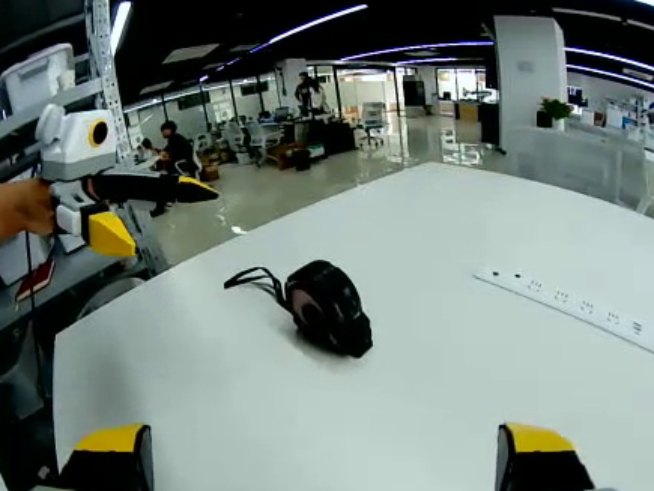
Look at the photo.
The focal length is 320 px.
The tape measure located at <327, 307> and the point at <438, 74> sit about 21 feet from each other.
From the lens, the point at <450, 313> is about 1 foot away.
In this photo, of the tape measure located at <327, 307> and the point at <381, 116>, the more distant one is the point at <381, 116>.
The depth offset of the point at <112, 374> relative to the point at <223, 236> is -8 feet.
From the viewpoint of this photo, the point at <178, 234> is 10 feet away.
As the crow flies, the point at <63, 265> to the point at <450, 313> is 4 feet.
